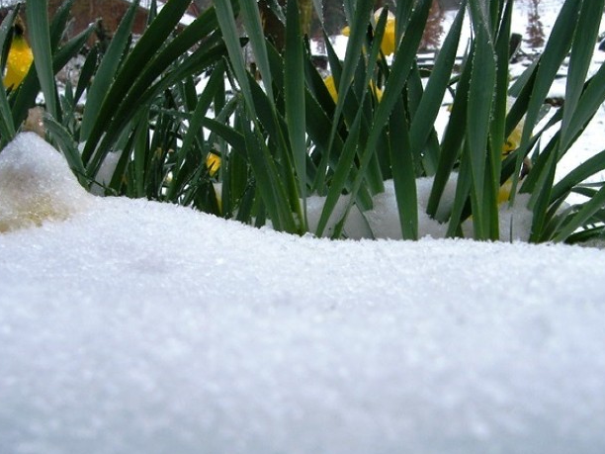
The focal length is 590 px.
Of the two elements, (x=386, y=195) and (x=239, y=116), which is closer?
(x=386, y=195)

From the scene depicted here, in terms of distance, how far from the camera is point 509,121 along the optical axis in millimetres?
619

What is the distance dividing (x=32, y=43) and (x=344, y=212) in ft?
1.12

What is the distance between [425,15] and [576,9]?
144mm

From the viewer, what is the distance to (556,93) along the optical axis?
19.3 ft

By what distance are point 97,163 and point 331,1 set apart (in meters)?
9.29

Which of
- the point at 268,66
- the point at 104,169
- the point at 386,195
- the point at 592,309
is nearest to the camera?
the point at 592,309

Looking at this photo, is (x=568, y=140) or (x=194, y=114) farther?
(x=194, y=114)

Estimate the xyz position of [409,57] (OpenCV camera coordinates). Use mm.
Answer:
(89, -139, 492)

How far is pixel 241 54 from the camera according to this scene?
49 centimetres

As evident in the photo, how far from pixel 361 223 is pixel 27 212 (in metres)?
0.33

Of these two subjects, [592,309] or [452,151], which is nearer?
[592,309]

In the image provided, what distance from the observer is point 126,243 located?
1.25 feet

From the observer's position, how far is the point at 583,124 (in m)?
0.56

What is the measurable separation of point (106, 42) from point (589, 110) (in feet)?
3.11

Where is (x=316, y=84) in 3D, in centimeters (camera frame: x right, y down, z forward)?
(2, -15, 65)

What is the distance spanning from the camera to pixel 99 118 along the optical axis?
59 centimetres

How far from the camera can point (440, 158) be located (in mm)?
557

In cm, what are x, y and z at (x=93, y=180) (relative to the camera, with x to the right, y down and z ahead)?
(-20, -5, 58)

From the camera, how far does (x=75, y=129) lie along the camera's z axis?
1.01 m

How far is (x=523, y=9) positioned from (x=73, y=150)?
17827 millimetres

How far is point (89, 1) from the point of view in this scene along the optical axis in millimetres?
8740

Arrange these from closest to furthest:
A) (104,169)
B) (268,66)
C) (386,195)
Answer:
1. (268,66)
2. (386,195)
3. (104,169)
